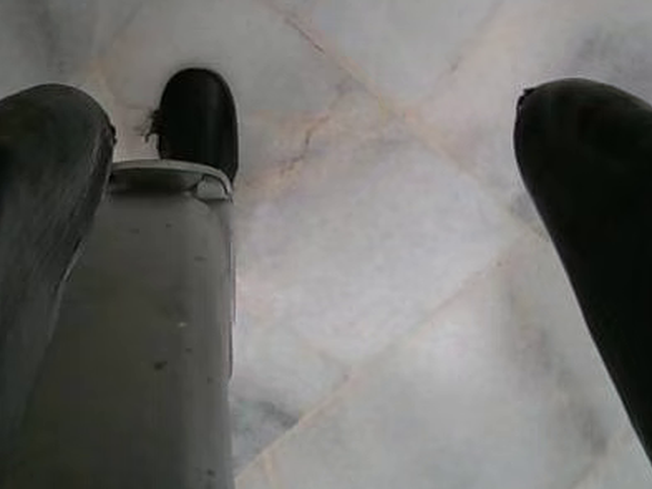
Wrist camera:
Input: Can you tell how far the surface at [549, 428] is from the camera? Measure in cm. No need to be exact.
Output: The depth is 74 cm.
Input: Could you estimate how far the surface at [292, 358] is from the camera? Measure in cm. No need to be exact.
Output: 68 cm or so.
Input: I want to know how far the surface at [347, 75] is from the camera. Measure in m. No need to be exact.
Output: Looks like 0.60 m.
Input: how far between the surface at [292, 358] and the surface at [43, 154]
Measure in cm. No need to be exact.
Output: It comes to 61 cm.
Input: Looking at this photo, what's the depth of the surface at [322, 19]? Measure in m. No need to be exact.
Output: 0.59 m or so.
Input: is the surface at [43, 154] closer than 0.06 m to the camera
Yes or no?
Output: no
